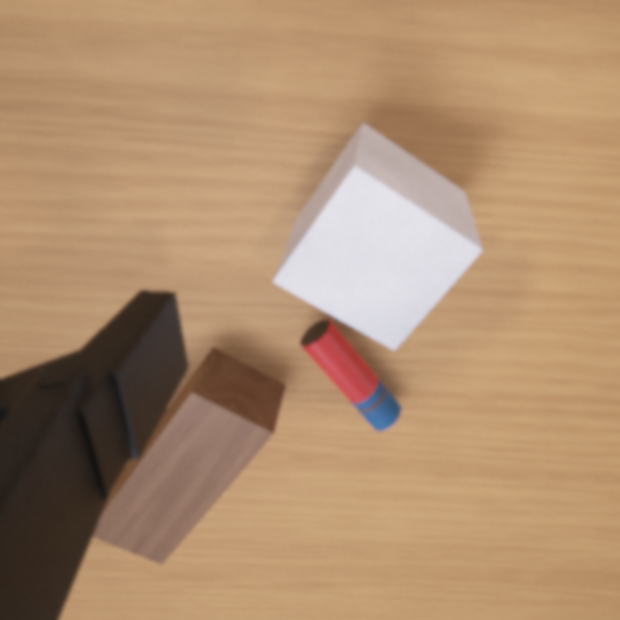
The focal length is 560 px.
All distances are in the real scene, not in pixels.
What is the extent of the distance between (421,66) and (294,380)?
0.440ft

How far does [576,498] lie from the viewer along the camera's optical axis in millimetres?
260

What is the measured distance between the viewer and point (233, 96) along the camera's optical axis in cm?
17.6

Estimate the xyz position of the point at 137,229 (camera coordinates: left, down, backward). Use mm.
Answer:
(59, -30, -208)

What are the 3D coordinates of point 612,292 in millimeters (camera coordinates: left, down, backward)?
(-114, -7, -197)

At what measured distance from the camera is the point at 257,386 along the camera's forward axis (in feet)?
0.762

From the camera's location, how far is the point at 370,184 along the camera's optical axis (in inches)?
5.61

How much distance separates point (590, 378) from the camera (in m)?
0.221

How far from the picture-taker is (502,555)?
0.288 meters

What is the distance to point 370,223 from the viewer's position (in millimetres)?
149

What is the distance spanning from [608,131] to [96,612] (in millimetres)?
349

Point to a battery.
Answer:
(351, 374)

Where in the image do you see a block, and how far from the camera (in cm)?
[380, 239], 15.1 cm

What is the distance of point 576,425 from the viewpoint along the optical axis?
235 millimetres
